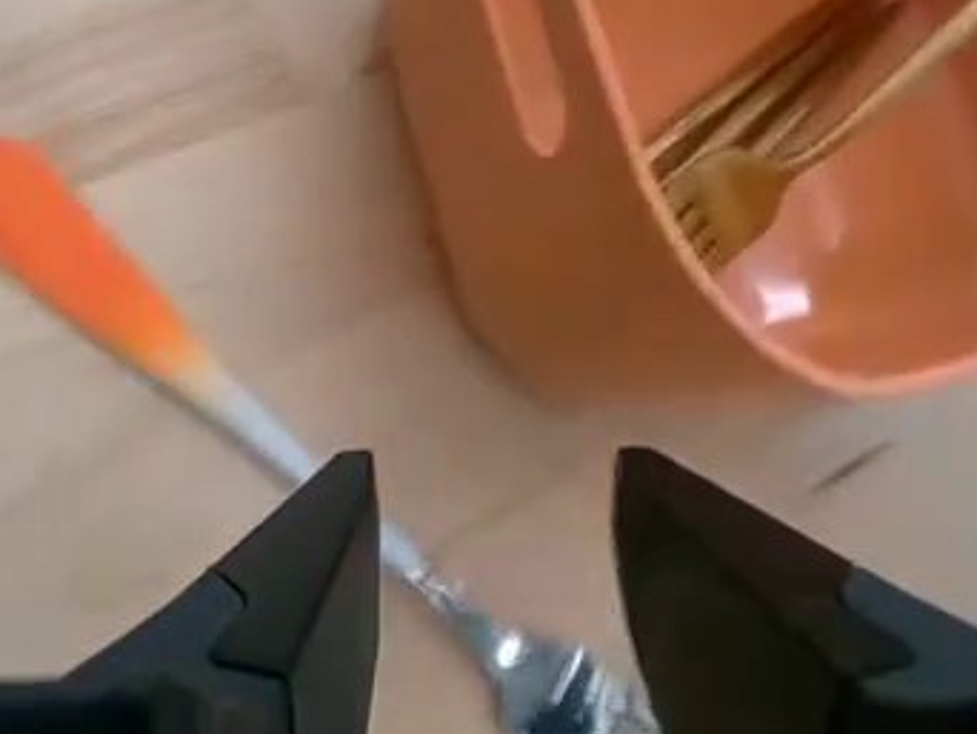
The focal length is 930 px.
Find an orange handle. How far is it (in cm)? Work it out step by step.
Location: (15, 212)
Edges: (38, 296), (109, 235)
Size in pixels = sqrt((109 - 38)^2 + (296 - 235)^2) = 94 px
Real size ≈ 1.7 cm
Depth = focal length * real size / size in pixels = 930 * 1.7 / 94 = 16.8 cm
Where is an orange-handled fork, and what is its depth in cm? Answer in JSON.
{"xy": [575, 712], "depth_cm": 18.6}
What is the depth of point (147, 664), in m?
0.060
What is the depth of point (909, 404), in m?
0.246
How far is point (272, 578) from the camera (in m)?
0.073
